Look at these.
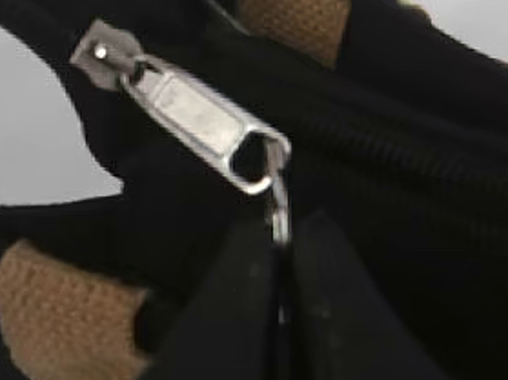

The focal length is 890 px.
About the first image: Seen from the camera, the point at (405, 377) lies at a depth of 8.3 cm.
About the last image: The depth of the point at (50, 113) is 37.3 cm.
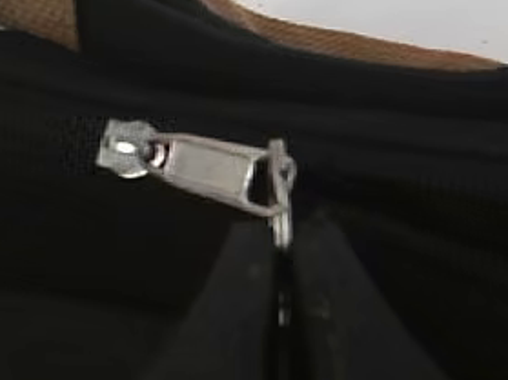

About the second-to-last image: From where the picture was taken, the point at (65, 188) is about 35.7 cm away.
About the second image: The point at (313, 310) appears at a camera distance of 9.5 cm.
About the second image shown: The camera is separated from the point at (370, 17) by 35.5 cm.
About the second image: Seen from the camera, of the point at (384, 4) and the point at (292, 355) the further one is the point at (384, 4).
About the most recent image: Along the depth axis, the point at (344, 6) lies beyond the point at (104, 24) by 19.0 cm.
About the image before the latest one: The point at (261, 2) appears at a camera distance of 17.9 cm.
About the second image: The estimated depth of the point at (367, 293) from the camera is 9.8 cm.
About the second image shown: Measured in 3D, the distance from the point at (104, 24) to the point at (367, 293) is 9.3 cm.
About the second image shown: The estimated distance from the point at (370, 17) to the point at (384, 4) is 0.8 cm.
